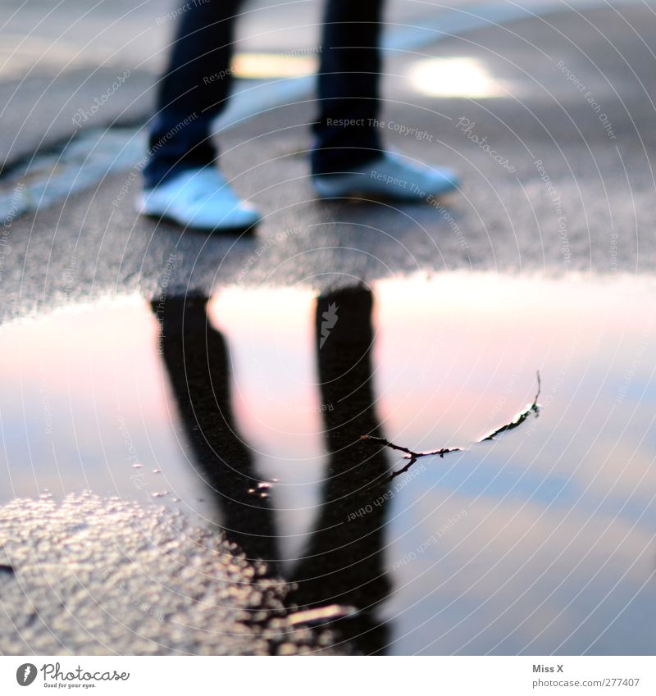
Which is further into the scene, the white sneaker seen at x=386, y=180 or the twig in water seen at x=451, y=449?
The white sneaker.
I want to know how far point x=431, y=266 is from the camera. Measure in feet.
7.2 ft.
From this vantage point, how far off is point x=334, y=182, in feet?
8.3 ft.
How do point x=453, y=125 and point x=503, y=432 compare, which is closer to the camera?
Point x=503, y=432.
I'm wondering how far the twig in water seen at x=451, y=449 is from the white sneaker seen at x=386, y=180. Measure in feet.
3.2 ft.
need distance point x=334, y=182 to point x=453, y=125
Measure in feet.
1.5 ft.
